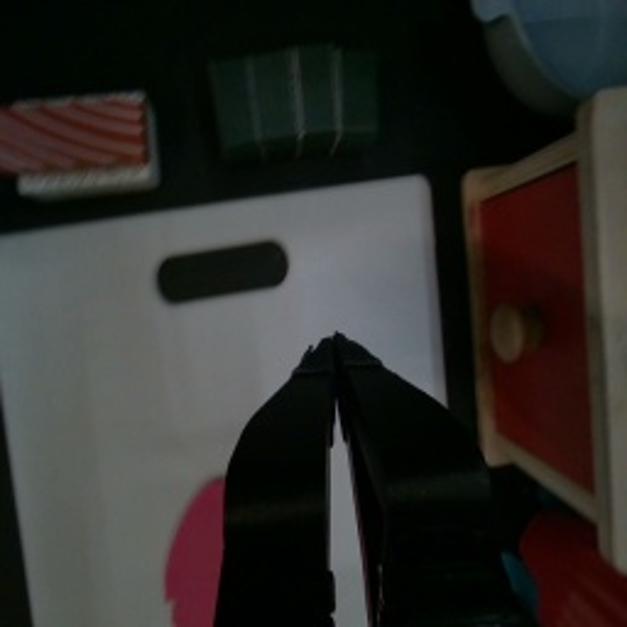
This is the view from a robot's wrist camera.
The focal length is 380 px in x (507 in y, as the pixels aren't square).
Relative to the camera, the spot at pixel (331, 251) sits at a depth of 9.6 inches.
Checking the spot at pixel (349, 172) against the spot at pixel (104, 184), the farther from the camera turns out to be the spot at pixel (349, 172).
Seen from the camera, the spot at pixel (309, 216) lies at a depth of 9.5 inches.
